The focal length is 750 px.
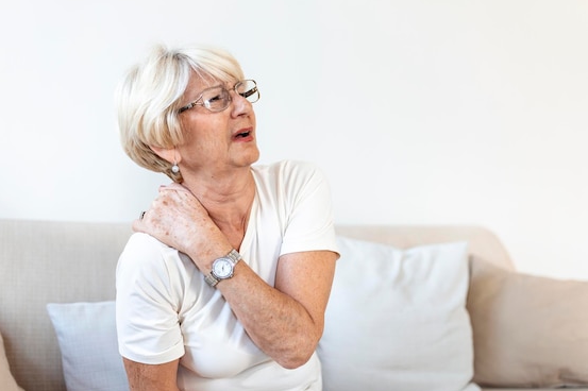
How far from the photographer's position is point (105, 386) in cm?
166

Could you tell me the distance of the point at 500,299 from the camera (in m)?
2.14

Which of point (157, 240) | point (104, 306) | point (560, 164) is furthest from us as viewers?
point (560, 164)

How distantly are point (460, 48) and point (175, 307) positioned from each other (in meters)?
1.61

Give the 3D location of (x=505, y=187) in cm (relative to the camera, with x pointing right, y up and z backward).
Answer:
(77, 3, -274)

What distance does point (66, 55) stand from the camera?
1.99 metres

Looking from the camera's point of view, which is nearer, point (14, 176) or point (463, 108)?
point (14, 176)

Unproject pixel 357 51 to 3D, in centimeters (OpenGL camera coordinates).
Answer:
(21, 47, -242)

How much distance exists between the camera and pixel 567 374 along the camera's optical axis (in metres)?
2.04

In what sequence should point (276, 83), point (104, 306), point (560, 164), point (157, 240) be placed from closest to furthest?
point (157, 240), point (104, 306), point (276, 83), point (560, 164)

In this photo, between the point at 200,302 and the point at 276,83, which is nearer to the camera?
the point at 200,302

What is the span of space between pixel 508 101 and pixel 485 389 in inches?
43.6

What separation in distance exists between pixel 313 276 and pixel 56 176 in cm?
87

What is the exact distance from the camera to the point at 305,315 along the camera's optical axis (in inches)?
57.0

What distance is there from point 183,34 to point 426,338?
1081mm

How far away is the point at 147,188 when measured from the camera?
6.90 feet

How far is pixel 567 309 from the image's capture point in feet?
6.81

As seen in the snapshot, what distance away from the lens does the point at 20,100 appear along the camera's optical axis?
195 cm

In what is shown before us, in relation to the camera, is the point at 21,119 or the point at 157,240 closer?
the point at 157,240

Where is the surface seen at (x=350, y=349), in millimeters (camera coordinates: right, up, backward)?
(145, -394, -1913)

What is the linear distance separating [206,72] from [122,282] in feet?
1.43

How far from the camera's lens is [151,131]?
57.2 inches

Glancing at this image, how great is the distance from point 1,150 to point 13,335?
0.50 m
